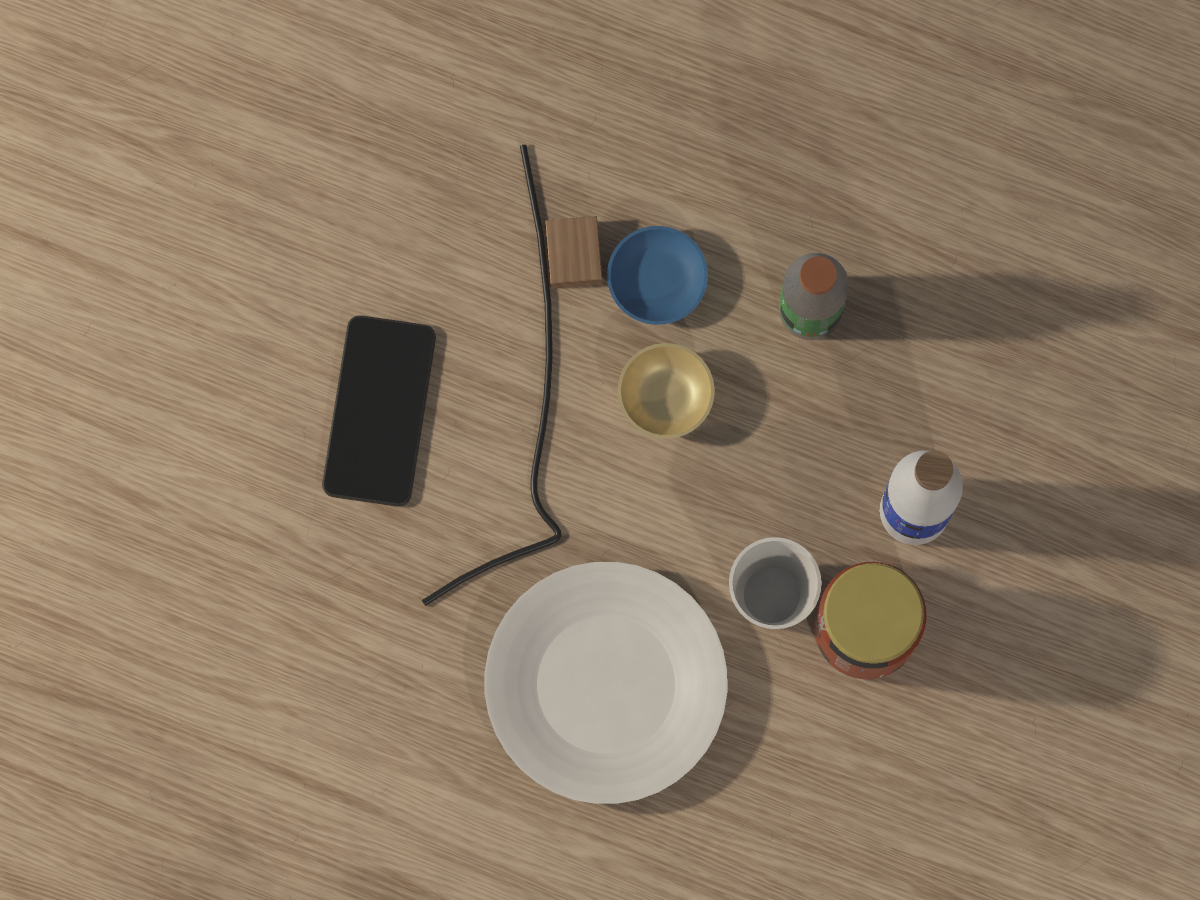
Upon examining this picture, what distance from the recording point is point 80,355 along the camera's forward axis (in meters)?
3.508

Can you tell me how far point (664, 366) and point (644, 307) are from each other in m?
0.055

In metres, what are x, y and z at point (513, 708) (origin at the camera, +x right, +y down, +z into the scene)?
(-0.073, 0.219, 3.444)

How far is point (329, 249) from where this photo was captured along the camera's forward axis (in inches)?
138.63

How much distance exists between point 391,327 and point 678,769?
1.489ft

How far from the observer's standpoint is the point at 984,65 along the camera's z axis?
11.623 feet

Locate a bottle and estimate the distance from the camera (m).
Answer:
(921, 497), 3.305 m

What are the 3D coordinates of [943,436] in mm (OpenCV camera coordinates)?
(295, -12, 3491)

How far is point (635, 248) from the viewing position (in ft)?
11.519

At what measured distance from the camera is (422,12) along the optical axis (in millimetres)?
3554

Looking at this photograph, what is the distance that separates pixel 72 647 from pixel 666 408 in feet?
1.794

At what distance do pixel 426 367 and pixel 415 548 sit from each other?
0.512ft

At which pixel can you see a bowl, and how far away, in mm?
(666,390), 3495 mm

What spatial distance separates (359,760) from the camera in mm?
3451

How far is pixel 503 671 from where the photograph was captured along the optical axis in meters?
3.445

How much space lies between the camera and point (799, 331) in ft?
11.413
